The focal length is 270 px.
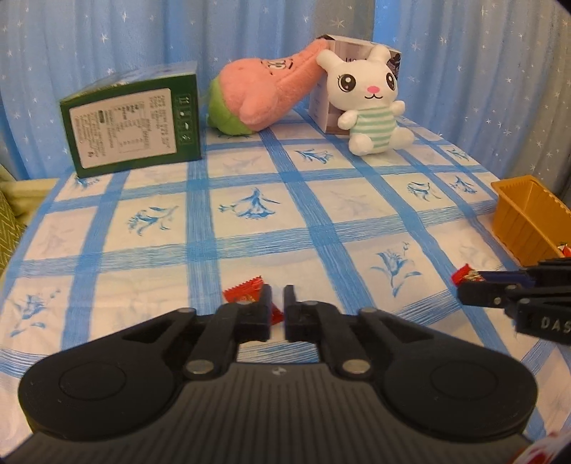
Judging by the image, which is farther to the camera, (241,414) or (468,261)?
(468,261)

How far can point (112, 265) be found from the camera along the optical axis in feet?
0.72

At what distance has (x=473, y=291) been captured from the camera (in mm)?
155

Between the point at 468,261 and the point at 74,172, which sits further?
the point at 74,172

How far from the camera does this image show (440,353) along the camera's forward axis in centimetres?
5.8

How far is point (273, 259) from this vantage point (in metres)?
0.24

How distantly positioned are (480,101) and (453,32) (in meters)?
0.24

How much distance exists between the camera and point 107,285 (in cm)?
20.2

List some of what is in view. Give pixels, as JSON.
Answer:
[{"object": "orange basket", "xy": [525, 214]}, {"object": "red wrapped candy", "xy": [246, 290]}]

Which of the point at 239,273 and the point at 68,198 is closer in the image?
the point at 239,273

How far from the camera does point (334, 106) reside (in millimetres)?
402

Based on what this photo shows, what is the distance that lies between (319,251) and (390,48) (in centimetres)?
42.2

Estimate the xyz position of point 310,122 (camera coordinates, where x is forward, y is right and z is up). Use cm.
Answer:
(52.9, 6.7, 21.7)

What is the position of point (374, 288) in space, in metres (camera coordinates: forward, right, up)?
(0.224, 0.086, -0.056)

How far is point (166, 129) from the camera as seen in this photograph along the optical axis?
329 mm

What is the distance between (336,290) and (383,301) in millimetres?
44

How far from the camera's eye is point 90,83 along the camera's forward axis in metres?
0.57

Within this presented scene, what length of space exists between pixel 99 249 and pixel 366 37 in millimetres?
722
